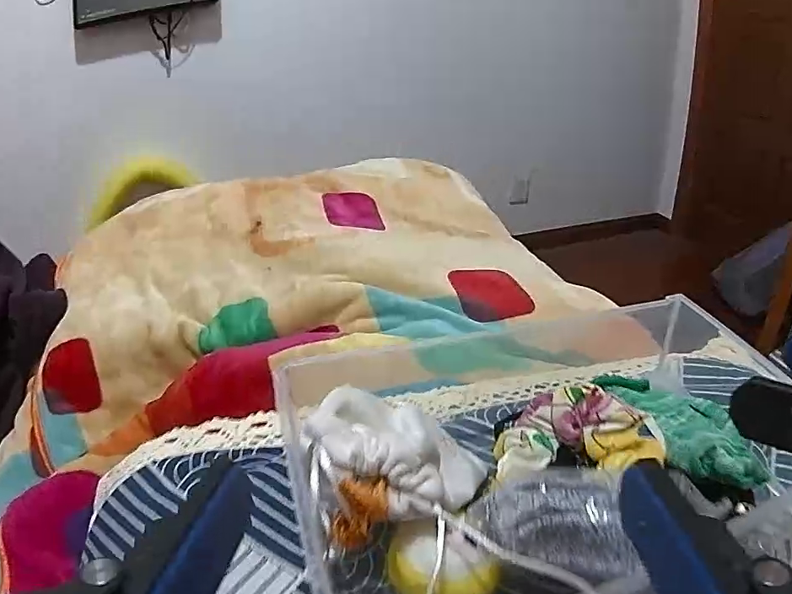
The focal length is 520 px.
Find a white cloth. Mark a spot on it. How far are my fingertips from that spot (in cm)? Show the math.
Where the fingertips would meet: at (438, 462), depth: about 13.1 cm
White cloth: at (368, 437), depth: about 19.4 cm
Forward = object depth - fingertip depth = 19.4 - 13.1 = 6.3 cm
Right of the fingertips: about -2.7 cm
Down from the fingertips: about 0.7 cm
Distance = sqrt(forward^2 + right^2 + down^2) = sqrt(6.3^2 + (-2.7)^2 + 0.7^2) = 6.9 cm
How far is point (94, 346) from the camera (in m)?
0.498
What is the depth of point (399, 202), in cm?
78.8
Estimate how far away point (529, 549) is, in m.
0.171
